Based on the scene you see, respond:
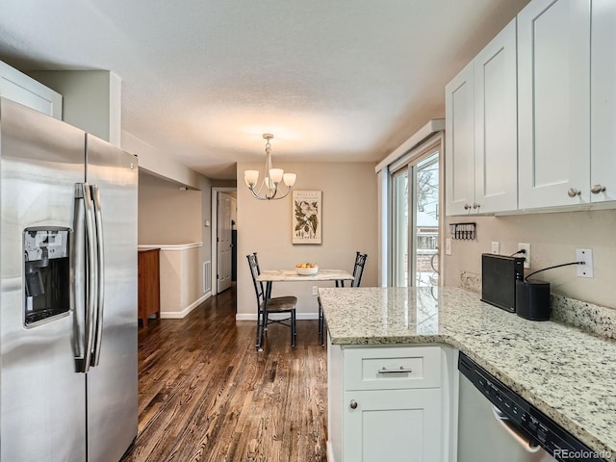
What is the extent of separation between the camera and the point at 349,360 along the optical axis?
1.19 metres

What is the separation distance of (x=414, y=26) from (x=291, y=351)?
2967 millimetres

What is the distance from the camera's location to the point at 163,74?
6.63 feet

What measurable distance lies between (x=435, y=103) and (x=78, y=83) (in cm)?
247

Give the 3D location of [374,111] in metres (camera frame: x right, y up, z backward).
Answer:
(0.55, 0.99, -2.68)

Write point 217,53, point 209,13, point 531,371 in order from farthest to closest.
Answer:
1. point 217,53
2. point 209,13
3. point 531,371

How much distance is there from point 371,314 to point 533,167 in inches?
34.4

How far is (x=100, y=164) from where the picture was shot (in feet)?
5.02

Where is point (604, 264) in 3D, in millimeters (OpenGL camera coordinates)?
(1094, -122, -1197)

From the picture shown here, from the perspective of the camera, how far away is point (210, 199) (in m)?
6.14

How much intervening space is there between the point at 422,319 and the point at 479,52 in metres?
1.32

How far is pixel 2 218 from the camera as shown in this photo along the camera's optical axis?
1027mm

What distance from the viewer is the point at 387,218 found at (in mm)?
4297

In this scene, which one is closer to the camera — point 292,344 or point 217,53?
point 217,53

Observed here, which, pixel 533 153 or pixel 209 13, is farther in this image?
pixel 209 13

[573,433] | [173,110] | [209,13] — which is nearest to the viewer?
[573,433]

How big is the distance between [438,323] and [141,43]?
78.0 inches

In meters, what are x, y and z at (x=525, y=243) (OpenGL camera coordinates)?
(1.08, -0.06, -1.62)

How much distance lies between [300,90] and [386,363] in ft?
6.09

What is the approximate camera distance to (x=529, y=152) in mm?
1191

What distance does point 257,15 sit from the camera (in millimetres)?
1468

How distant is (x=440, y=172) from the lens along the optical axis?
8.70 ft
